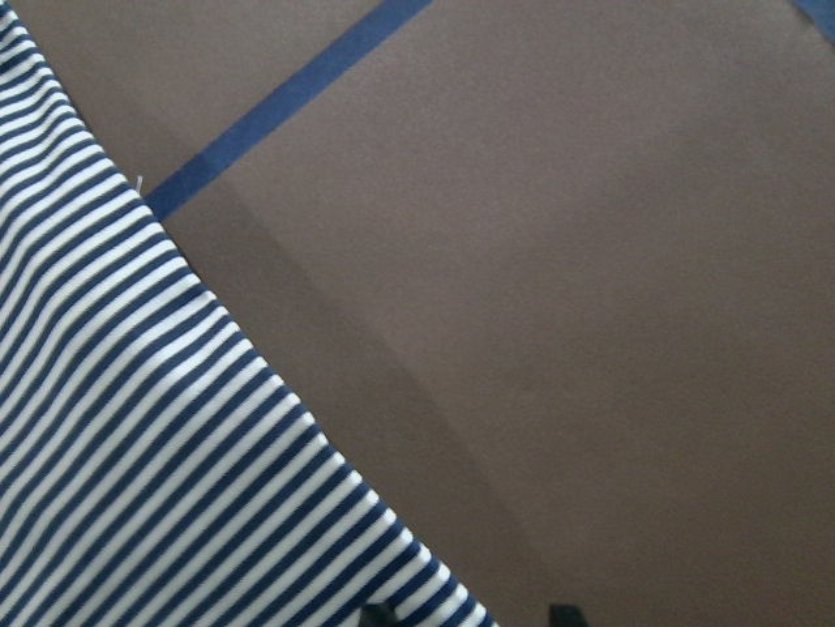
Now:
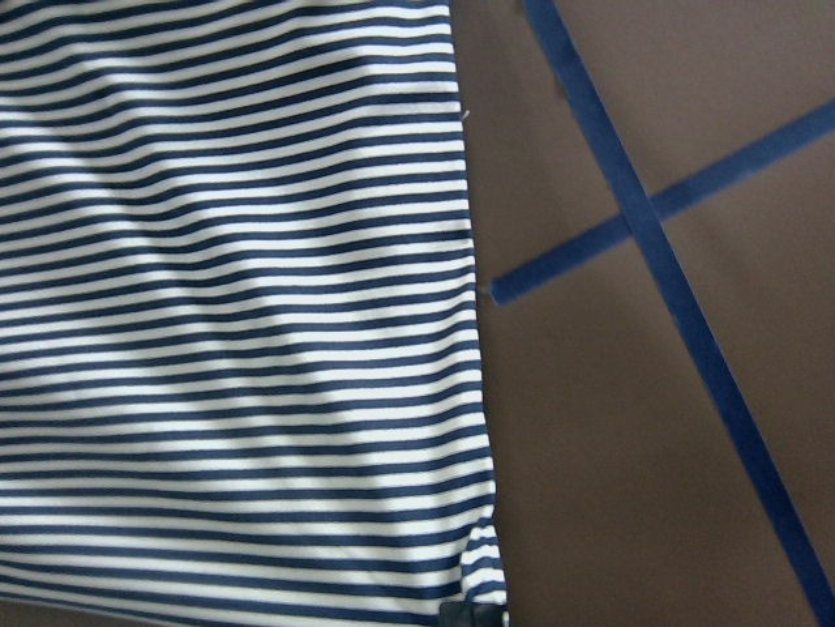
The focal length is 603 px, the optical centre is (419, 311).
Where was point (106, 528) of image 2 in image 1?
out of view
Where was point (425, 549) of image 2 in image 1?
out of view
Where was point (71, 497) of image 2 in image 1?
out of view
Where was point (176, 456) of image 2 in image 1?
out of view
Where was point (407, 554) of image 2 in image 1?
out of view
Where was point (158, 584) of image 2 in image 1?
out of view
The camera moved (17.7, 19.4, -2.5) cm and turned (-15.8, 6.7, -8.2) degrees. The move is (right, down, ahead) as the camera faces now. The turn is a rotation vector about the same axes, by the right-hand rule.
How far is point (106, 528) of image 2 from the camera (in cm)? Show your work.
In image 1: out of view, so can't triangulate
Estimated depth ≈ 22.4 cm
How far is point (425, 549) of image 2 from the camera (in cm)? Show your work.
In image 1: out of view, so can't triangulate
Estimated depth ≈ 20.3 cm
